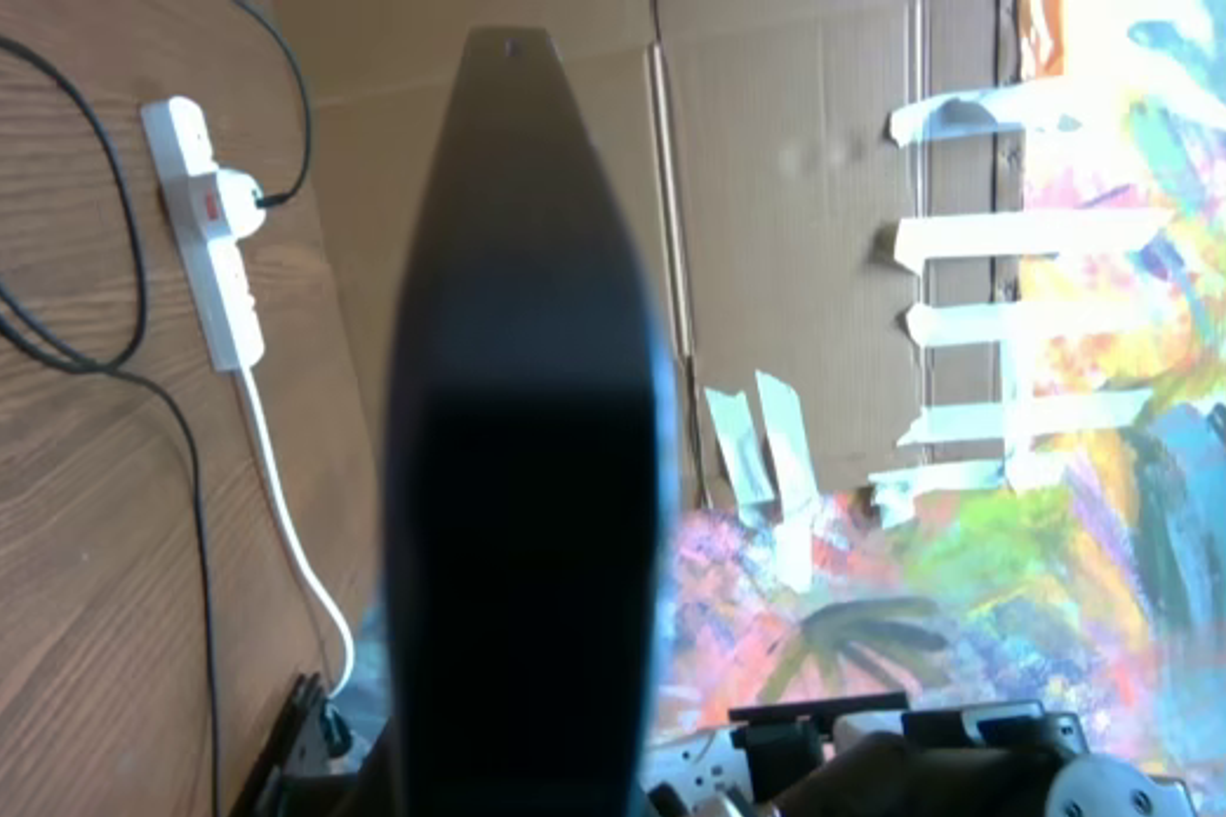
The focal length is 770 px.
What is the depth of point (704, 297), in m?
0.98
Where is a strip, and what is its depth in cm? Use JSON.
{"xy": [1050, 231], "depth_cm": 94.3}
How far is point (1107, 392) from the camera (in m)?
1.01
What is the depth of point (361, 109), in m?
0.93
